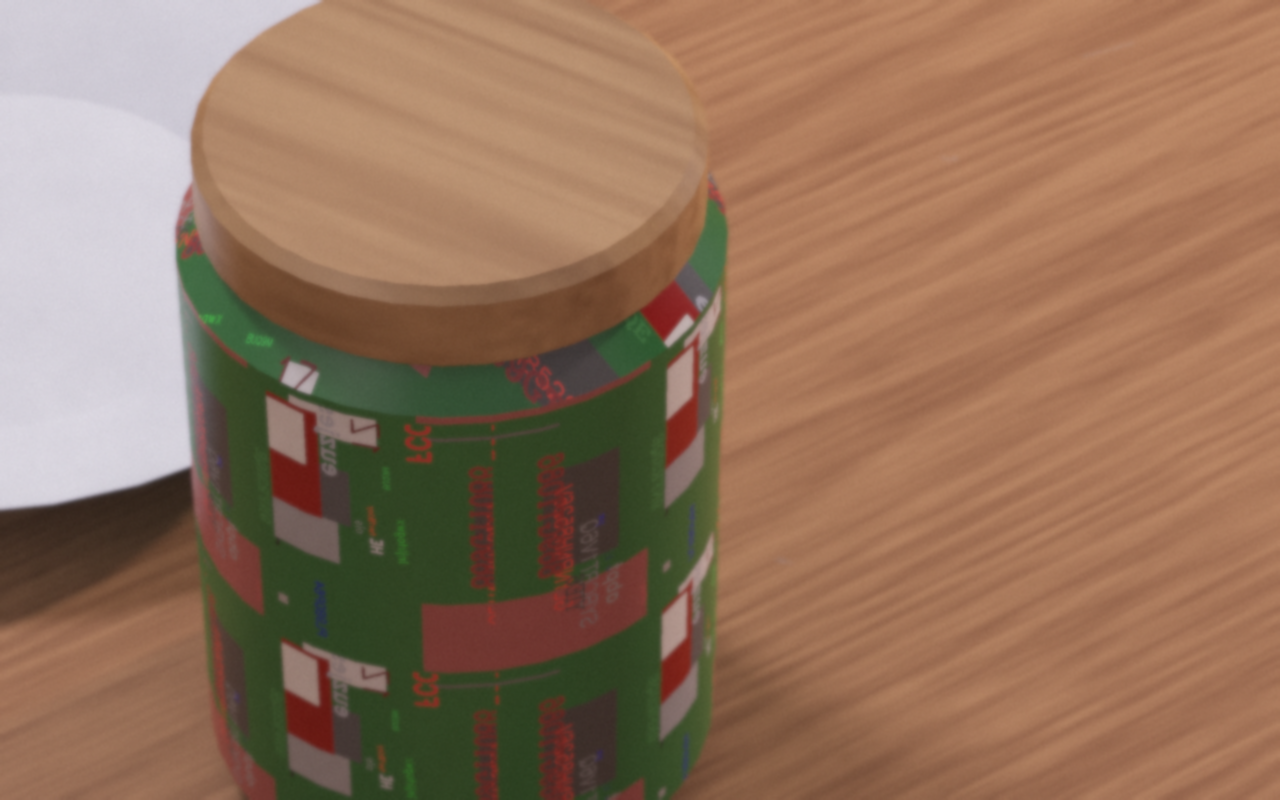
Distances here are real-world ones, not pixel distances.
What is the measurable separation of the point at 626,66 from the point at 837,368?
14.9cm

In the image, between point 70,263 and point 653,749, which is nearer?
point 653,749

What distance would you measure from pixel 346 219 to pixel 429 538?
0.049 metres

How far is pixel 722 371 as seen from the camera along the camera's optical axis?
0.660 metres

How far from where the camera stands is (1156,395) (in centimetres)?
77.9

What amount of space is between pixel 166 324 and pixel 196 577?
6.1cm

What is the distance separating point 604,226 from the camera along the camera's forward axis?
618 millimetres

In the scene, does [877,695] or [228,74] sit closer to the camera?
[228,74]

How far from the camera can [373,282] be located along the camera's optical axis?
60.9 cm

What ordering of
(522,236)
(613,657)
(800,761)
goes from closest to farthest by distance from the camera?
1. (522,236)
2. (613,657)
3. (800,761)

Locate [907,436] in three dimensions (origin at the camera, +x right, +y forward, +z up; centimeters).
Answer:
(4.7, 77.0, -0.6)

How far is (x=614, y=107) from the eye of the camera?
2.094 feet

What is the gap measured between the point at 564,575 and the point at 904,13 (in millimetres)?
247

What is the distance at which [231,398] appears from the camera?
0.635m

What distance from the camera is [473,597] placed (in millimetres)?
643

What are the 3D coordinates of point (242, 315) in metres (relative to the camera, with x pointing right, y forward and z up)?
(-0.057, 0.628, 0.012)

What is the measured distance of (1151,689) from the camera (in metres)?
0.725
